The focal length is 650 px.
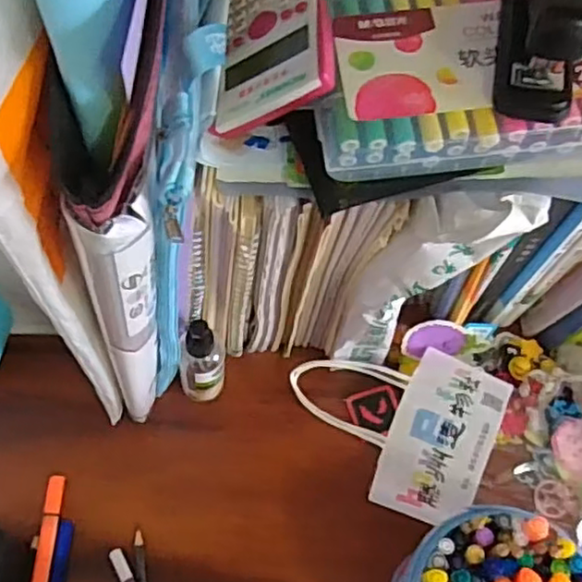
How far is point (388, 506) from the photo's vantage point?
55.8 centimetres

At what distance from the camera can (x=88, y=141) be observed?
0.293 m

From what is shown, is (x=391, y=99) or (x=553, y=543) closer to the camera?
(x=391, y=99)

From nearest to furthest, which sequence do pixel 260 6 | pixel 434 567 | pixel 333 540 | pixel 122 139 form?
pixel 122 139 → pixel 260 6 → pixel 434 567 → pixel 333 540

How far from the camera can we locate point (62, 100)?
0.885 ft

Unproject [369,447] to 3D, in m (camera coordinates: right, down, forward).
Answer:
(0.068, 0.137, 0.586)

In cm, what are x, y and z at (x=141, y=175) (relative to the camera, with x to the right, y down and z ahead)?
(-6.8, -5.3, 29.3)

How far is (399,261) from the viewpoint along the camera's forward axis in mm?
426

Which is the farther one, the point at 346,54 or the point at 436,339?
the point at 436,339

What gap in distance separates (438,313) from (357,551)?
220mm

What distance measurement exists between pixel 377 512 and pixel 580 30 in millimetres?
402

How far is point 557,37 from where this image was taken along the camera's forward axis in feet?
1.028

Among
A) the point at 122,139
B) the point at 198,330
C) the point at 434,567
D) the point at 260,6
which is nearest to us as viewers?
the point at 122,139

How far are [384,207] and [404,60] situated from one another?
86mm

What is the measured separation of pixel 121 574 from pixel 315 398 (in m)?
0.217

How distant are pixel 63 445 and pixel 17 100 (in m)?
0.401

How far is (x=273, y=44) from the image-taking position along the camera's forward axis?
375mm

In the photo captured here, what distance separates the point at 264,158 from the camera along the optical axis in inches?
15.38

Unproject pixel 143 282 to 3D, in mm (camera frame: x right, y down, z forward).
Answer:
(-79, -5, 346)

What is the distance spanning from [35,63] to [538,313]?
0.509 m

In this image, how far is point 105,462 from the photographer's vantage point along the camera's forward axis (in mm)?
583

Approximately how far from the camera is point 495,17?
0.370m
